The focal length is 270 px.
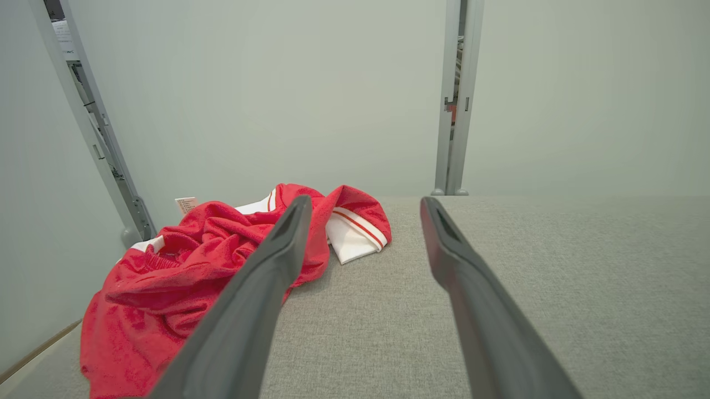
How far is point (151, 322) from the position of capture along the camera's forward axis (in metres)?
0.214

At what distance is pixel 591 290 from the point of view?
0.873 feet

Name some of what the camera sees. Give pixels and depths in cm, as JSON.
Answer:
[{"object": "garment", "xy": [183, 272], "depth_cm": 20.4}, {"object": "small paper tag", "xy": [186, 204], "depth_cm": 34.2}]

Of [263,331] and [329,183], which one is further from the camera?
[329,183]

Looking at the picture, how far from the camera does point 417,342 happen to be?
23.3 cm

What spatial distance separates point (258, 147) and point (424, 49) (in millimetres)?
528

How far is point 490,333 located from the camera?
0.060 m

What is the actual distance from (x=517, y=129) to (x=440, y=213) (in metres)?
0.761

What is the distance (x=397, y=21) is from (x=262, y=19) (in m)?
0.331

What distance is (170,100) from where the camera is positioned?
76.1cm

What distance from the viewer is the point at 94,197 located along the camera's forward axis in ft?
1.956

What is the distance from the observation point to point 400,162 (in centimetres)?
78.8

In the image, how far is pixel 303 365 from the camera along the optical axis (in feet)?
0.734

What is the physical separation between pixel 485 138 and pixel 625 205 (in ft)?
1.195

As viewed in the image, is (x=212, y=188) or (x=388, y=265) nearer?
(x=388, y=265)

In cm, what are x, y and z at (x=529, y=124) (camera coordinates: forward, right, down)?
(71.1, 46.4, -17.6)

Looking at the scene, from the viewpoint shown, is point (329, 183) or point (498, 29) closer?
point (498, 29)

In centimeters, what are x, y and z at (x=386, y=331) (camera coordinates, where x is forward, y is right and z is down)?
(24.5, 2.8, 12.8)
